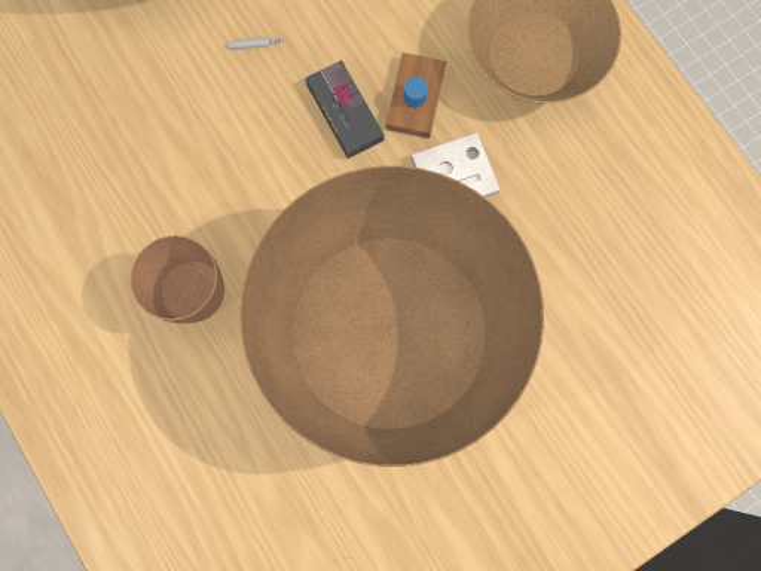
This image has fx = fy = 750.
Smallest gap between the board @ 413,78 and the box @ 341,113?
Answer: 0.7 centimetres
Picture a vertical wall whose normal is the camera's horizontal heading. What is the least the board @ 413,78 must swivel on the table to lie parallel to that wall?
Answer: 78°
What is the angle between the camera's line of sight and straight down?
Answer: 11°
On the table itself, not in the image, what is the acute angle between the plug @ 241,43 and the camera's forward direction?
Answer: 83°
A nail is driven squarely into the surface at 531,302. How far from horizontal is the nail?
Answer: 3°
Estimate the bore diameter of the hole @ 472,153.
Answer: 1.2 centimetres
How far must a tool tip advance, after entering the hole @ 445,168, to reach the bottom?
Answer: 0.5 centimetres
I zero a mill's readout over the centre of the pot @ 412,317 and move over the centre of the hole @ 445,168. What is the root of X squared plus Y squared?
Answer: 15.8 centimetres
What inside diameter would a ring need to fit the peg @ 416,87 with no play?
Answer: 2.1 centimetres
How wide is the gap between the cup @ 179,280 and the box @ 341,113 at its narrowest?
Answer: 15.4 centimetres
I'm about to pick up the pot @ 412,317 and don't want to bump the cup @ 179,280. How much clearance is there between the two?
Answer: 3.8 centimetres
